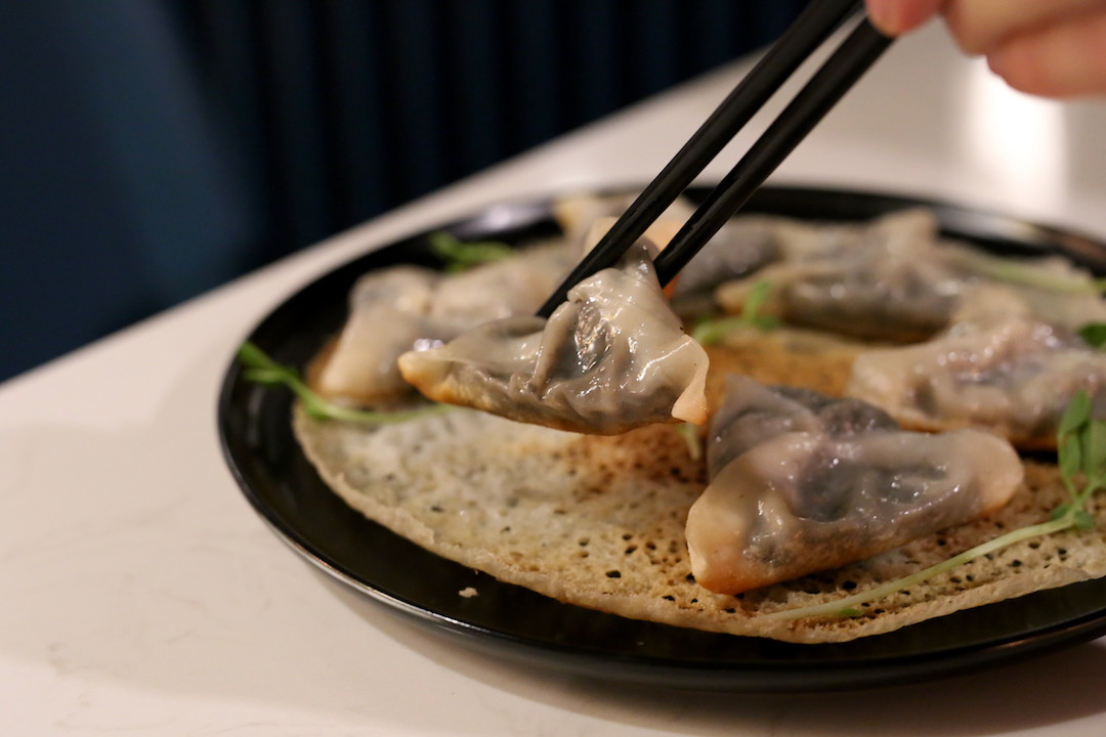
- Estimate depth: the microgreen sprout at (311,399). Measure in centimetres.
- 45.5 centimetres.
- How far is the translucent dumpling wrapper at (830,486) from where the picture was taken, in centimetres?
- 39.8 centimetres.
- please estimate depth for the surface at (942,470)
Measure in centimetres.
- 39.9 centimetres.
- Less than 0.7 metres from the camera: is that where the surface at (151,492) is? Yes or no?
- Yes.
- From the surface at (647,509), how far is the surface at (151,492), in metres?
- 0.141 metres.
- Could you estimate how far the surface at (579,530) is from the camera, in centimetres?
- 40.4 centimetres.
